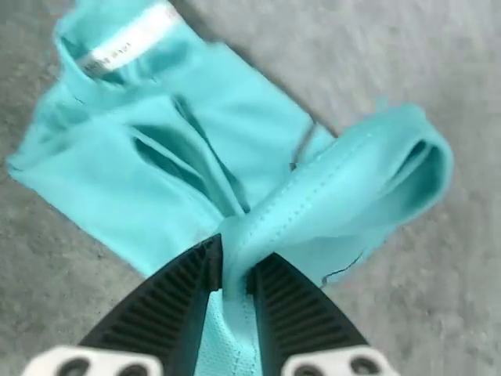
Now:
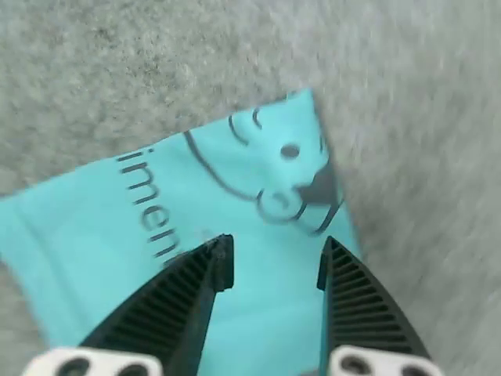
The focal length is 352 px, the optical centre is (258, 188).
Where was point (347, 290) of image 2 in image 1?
on the gripper
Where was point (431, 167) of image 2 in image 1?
out of view
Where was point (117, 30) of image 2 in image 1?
out of view
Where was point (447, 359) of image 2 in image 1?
out of view
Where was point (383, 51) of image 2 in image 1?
out of view
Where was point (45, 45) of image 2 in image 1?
out of view
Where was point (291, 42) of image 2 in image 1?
out of view
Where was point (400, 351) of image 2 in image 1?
on the gripper
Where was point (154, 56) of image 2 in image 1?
out of view
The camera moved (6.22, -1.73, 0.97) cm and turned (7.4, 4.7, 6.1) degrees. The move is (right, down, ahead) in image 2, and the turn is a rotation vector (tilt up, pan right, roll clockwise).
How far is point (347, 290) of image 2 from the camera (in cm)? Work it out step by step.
Match in image 1: it moves with the camera, so can't triangulate
Estimated depth ≈ 10.2 cm
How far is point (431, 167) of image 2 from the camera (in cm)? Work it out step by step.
Match in image 1: out of view, so can't triangulate
Estimated depth ≈ 22.4 cm
